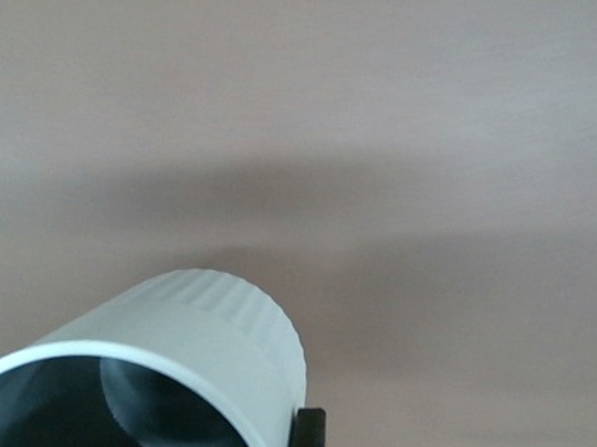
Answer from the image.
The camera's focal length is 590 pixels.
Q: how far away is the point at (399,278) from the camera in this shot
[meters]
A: about 0.300 m
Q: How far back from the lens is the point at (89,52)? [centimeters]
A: about 30.7 cm
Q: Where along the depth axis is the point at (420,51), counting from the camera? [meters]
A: about 0.283 m
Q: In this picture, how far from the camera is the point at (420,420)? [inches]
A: about 12.1 in
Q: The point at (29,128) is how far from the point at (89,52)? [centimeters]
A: about 5.2 cm
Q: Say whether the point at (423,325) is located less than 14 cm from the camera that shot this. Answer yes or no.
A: no
